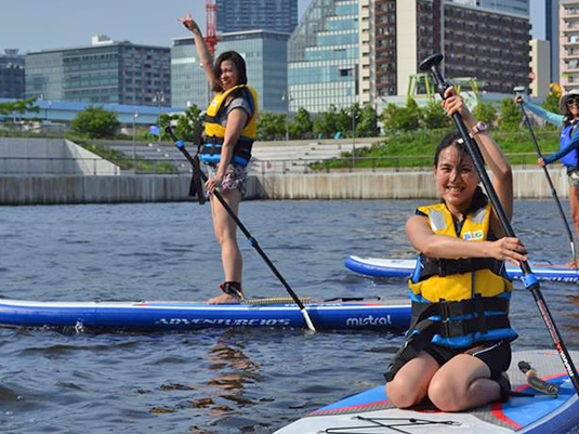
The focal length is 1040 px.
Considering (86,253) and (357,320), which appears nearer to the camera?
(357,320)

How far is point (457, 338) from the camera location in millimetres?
5298

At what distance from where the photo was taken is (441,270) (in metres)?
5.32

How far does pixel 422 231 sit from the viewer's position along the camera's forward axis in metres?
5.36

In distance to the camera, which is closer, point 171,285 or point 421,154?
point 171,285

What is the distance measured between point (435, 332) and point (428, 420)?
22.8 inches

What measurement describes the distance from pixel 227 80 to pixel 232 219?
4.05ft

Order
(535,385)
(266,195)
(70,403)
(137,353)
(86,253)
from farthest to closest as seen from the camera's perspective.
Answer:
1. (266,195)
2. (86,253)
3. (137,353)
4. (70,403)
5. (535,385)

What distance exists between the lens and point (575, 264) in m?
12.4

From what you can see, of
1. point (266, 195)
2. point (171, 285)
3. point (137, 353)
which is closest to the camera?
point (137, 353)

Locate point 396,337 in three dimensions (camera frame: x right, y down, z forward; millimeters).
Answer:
(914, 1026, 8945)

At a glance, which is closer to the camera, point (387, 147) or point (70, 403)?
point (70, 403)

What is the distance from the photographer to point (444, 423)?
4859 mm

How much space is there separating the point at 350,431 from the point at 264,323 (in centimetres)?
439

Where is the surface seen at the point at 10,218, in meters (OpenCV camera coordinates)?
(-8.80, 0.03, 32.50)

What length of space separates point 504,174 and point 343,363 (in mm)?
2830

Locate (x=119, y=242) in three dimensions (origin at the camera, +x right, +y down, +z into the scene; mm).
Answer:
(-3457, 529, 21076)

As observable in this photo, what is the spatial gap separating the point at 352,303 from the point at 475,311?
12.7 feet

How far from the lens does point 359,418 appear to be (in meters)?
4.96

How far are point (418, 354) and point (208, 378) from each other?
2461 millimetres

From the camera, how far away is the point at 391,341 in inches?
345

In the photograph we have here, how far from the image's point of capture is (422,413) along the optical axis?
5.04 meters

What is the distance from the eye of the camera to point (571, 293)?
37.9ft
